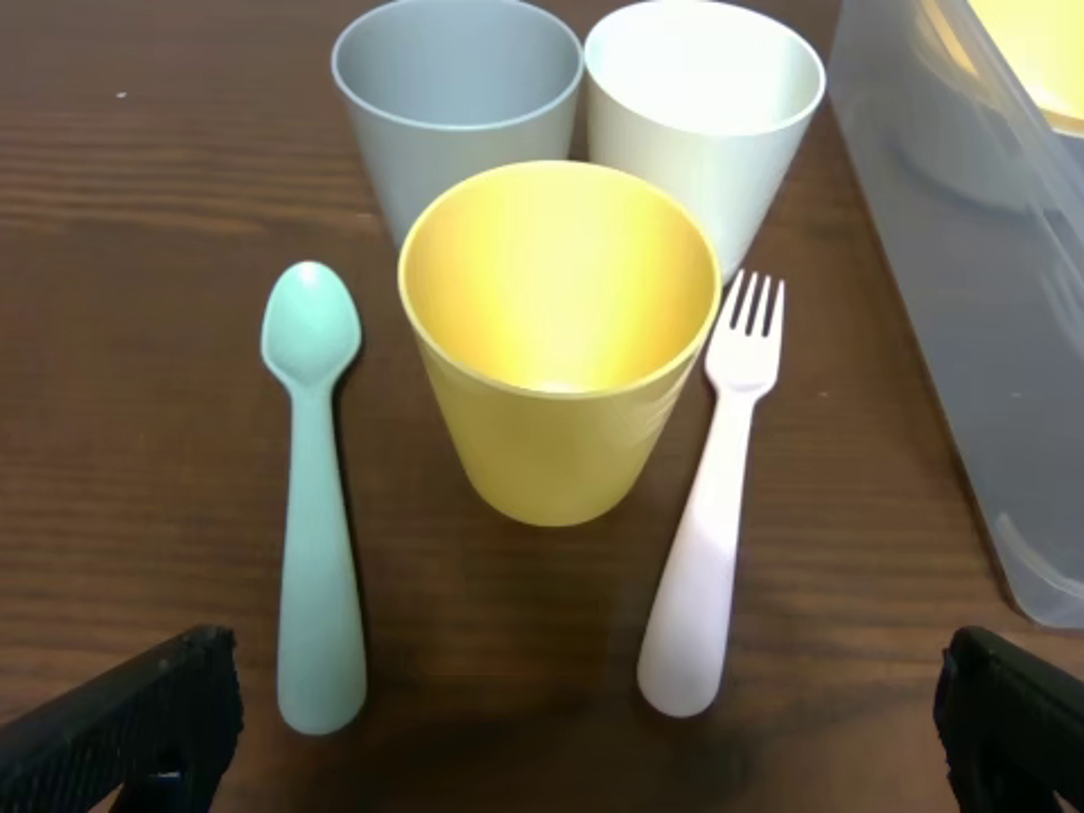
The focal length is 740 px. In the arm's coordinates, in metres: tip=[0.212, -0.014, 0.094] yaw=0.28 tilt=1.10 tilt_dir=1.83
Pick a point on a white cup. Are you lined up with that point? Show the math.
White cup: at (705, 89)
Going straight down, the gripper lands at: (547, 802)
Offset right in the picture ≈ 0.047 m
Offset up in the picture ≈ 0.217 m
Picture right, in the arm's axes = (cos(yaw), sin(yaw)) = (cos(0.28), sin(0.28)) = (0.961, 0.276)
Picture up, in the arm's axes = (-sin(yaw), cos(yaw)) = (-0.276, 0.961)
Move = offset right · picture right + offset up · picture up = 0.047 · (0.961, 0.276) + 0.217 · (-0.276, 0.961) = (-0.015, 0.222) m
Goal = tip + move = (0.212, -0.014) + (-0.015, 0.222) = (0.197, 0.208) m
Distance to move = √((-0.015)² + 0.222²) = 0.223 m
Lined up (within 0.02 m)? 0.223 ≥ 0.02, so no
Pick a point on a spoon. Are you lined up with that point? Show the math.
Spoon: at (310, 319)
Going straight down, the gripper lands at: (547, 802)
Offset right in the picture ≈ -0.087 m
Offset up in the picture ≈ 0.144 m
Picture right, in the arm's axes = (cos(yaw), sin(yaw)) = (cos(0.28), sin(0.28)) = (0.961, 0.276)
Picture up, in the arm's axes = (-sin(yaw), cos(yaw)) = (-0.276, 0.961)
Move = offset right · picture right + offset up · picture up = -0.087 · (0.961, 0.276) + 0.144 · (-0.276, 0.961) = (-0.123, 0.114) m
Goal = tip + move = (0.212, -0.014) + (-0.123, 0.114) = (0.089, 0.100) m
Distance to move = √((-0.123)² + 0.114²) = 0.168 m
Lined up (within 0.02 m)? 0.168 ≥ 0.02, so no
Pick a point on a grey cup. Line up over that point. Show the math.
Grey cup: at (455, 68)
Going straight down, the gripper lands at: (547, 802)
Offset right in the picture ≈ -0.042 m
Offset up in the picture ≈ 0.214 m
Picture right, in the arm's axes = (cos(yaw), sin(yaw)) = (cos(0.28), sin(0.28)) = (0.961, 0.276)
Picture up, in the arm's axes = (-sin(yaw), cos(yaw)) = (-0.276, 0.961)
Move = offset right · picture right + offset up · picture up = -0.042 · (0.961, 0.276) + 0.214 · (-0.276, 0.961) = (-0.099, 0.194) m
Goal = tip + move = (0.212, -0.014) + (-0.099, 0.194) = (0.113, 0.180) m
Distance to move = √((-0.099)² + 0.194²) = 0.218 m
Lined up before the move (within 0.02 m)? 0.218 ≥ 0.02, so no
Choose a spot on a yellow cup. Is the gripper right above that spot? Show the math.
Yellow cup: at (556, 263)
Going straight down, the gripper lands at: (547, 802)
Offset right in the picture ≈ -0.004 m
Offset up in the picture ≈ 0.128 m
Picture right, in the arm's axes = (cos(yaw), sin(yaw)) = (cos(0.28), sin(0.28)) = (0.961, 0.276)
Picture up, in the arm's axes = (-sin(yaw), cos(yaw)) = (-0.276, 0.961)
Move = offset right · picture right + offset up · picture up = -0.004 · (0.961, 0.276) + 0.128 · (-0.276, 0.961) = (-0.039, 0.122) m
Goal = tip + move = (0.212, -0.014) + (-0.039, 0.122) = (0.173, 0.108) m
Distance to move = √((-0.039)² + 0.122²) = 0.128 m
Lined up (within 0.02 m)? 0.128 ≥ 0.02, so no
